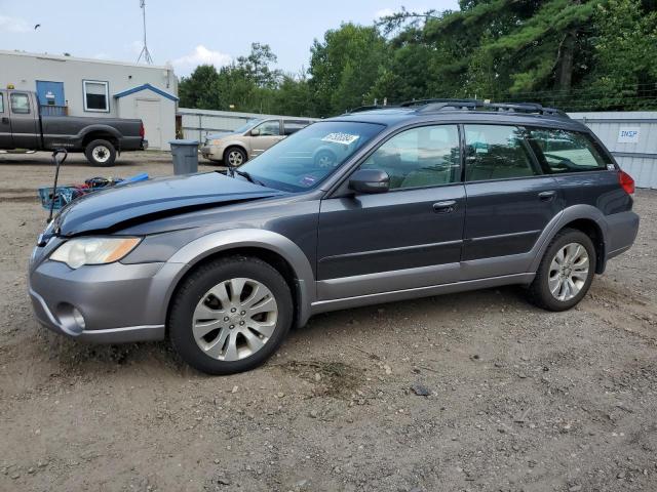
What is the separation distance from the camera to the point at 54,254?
3072 mm

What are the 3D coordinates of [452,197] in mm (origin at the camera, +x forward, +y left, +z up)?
(3857, -901, 355)

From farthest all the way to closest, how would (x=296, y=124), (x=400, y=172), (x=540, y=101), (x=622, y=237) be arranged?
1. (x=540, y=101)
2. (x=296, y=124)
3. (x=622, y=237)
4. (x=400, y=172)

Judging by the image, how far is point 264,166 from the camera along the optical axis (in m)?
4.21

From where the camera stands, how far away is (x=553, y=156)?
4.44 metres

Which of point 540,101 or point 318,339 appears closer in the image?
point 318,339

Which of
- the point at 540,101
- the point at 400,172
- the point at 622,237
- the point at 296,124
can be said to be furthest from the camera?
the point at 540,101

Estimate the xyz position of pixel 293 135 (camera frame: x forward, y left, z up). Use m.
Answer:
(4.63, 0.31, 0.97)

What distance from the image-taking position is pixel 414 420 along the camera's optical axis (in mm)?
2941

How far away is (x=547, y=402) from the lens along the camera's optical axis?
318 cm

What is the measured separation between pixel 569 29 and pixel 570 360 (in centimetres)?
2052

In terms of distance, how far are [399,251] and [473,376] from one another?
3.16ft

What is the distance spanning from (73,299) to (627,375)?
3.52 m

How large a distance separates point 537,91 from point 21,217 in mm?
19482

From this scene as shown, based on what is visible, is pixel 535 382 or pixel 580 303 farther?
pixel 580 303

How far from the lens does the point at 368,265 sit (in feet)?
11.8

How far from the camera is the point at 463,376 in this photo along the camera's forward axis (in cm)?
345

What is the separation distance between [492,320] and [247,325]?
216 centimetres

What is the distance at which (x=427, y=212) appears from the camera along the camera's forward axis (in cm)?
375

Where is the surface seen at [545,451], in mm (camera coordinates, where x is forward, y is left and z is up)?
(2705, -1109, -1052)

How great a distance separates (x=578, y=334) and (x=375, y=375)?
6.03 feet

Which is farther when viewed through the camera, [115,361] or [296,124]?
[296,124]

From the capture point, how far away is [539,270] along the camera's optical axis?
4398 millimetres
